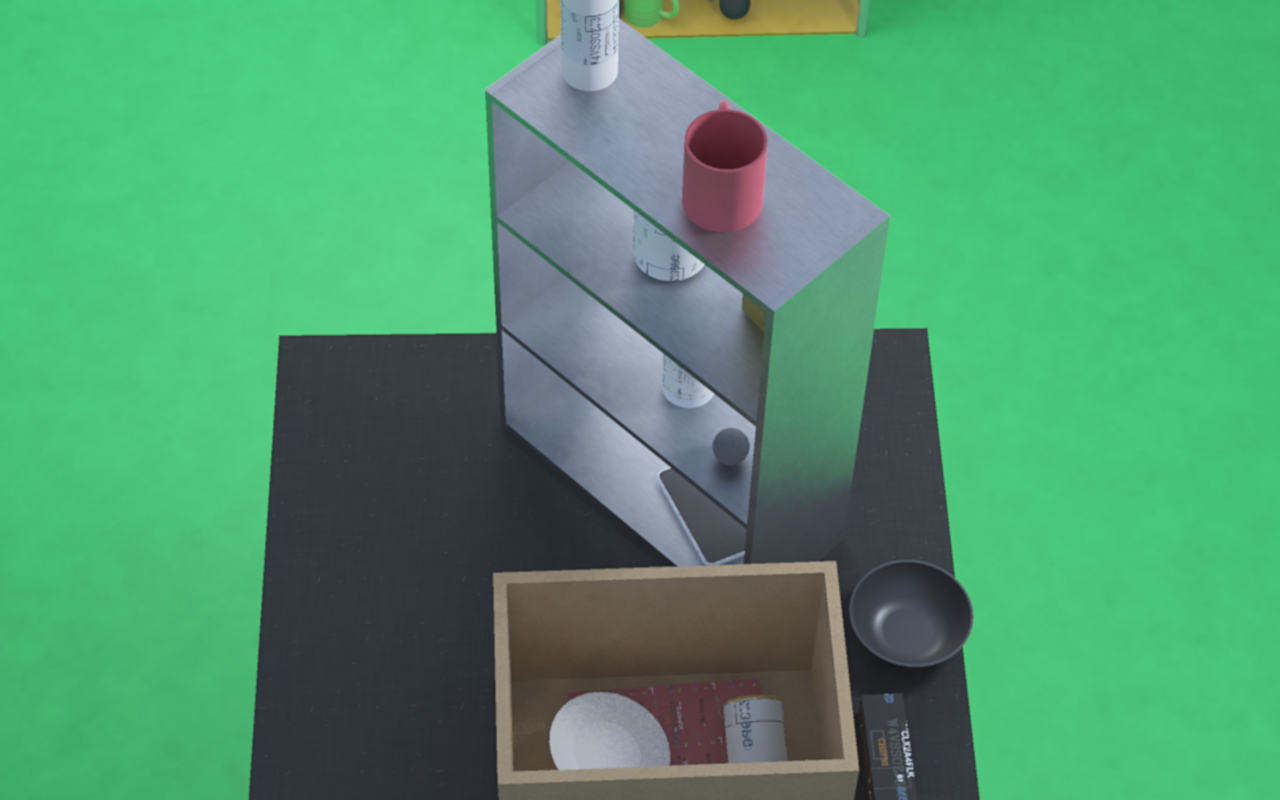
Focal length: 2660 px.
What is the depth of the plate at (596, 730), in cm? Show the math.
Physical span ≈ 13.2 cm
Endpoints: (550, 732), (661, 728)
Span in pixels = √((661 - 550)² + (732 - 728)²) = 111 px
Depth = focal length · physical span / span in pixels = 2660 · 13.2 / 111 = 316.3 cm
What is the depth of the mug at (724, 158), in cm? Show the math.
Physical span ≈ 13.0 cm
Endpoints: (721, 231), (727, 102)
Span in pixels = √((727 - 721)² + (231 - 102)²) = 129 px
Depth = focal length · physical span / span in pixels = 2660 · 13.0 / 129 = 268.1 cm
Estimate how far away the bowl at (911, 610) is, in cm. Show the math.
Physical span ≈ 12.9 cm
Endpoints: (911, 560), (911, 667)
Span in pixels = 667 - 560 = 107 px
Depth = focal length · physical span / span in pixels = 2660 · 12.9 / 107 = 320.7 cm
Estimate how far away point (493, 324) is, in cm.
434.5
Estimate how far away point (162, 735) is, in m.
3.897
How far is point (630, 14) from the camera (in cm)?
471.0
